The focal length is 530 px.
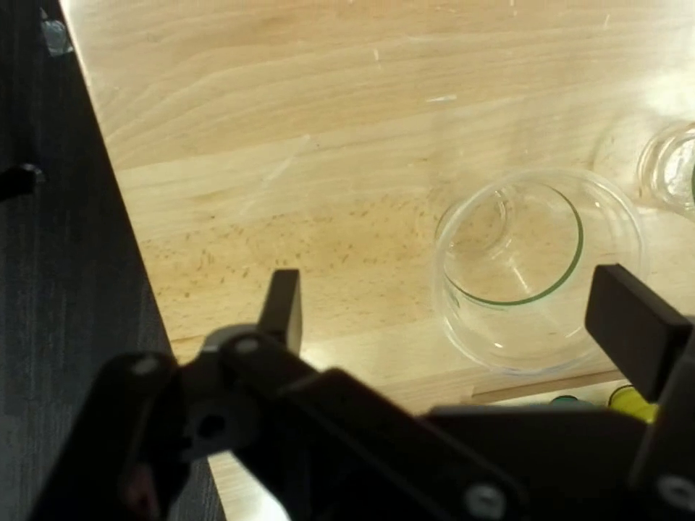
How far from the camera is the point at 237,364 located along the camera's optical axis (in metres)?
0.106

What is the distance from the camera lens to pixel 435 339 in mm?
332

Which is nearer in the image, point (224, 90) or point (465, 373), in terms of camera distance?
point (224, 90)

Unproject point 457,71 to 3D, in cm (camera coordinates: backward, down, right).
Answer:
(-29.3, -10.5, 6.1)

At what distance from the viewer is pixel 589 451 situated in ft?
0.274

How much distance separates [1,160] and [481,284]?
1123 mm

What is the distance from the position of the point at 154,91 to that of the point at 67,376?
3.717 feet

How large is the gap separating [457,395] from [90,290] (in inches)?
41.21

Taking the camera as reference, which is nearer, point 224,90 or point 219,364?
point 219,364

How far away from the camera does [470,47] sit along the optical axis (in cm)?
29.0

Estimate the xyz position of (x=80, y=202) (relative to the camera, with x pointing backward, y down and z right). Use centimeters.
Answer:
(-112.7, -11.9, -55.2)

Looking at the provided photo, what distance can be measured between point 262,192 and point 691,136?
0.809 ft

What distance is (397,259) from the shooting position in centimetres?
31.8

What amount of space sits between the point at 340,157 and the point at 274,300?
0.601ft

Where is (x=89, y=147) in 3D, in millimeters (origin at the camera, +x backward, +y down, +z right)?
(-1099, -228, -521)

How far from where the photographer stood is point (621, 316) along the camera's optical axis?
0.141 meters

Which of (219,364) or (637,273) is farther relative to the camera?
(637,273)

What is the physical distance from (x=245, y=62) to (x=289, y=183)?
0.069m

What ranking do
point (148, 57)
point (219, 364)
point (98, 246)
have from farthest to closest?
point (98, 246), point (148, 57), point (219, 364)

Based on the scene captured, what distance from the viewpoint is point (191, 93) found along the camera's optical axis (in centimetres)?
29.4

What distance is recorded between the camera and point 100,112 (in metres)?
0.296

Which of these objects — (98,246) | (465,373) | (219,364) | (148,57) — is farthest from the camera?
(98,246)

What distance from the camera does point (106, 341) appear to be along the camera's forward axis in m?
1.211
